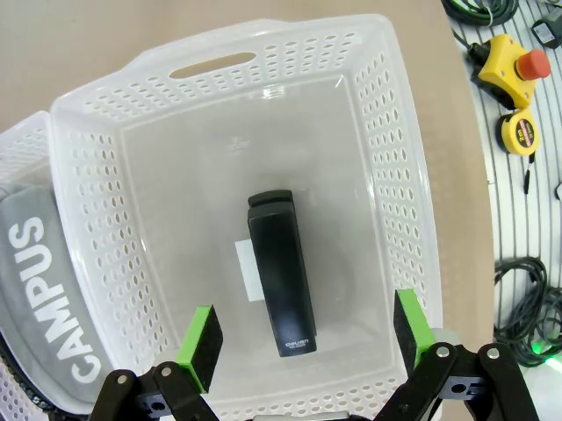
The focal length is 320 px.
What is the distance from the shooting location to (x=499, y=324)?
407 mm

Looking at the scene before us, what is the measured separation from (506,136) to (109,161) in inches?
17.63

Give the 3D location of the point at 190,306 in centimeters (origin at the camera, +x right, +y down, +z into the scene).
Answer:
(-7.6, 7.4, 24.7)

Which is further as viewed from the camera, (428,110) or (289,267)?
(428,110)

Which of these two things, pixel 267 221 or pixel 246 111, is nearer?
pixel 267 221

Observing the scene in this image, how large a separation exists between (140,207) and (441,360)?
228mm

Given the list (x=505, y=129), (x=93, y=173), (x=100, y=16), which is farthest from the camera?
(x=505, y=129)

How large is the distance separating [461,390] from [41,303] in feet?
0.904

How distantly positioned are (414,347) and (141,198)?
216 millimetres

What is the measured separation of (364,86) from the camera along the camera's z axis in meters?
0.204

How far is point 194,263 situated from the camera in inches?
9.54

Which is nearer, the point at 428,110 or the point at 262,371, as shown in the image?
the point at 428,110

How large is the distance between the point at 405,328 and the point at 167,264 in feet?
0.628

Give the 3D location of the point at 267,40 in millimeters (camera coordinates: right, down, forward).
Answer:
(-8, -98, 160)

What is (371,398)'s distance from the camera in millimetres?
234

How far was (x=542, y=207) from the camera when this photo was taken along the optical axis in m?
0.385

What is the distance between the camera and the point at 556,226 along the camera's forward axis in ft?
1.280

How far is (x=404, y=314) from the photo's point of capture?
0.368ft

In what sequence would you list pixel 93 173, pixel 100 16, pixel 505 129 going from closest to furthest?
pixel 93 173 < pixel 100 16 < pixel 505 129

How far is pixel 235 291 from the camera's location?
246 millimetres

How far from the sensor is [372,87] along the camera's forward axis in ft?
0.635

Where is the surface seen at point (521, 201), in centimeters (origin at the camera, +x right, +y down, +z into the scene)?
(35.7, -2.2, 38.3)

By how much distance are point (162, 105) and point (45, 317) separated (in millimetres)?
192
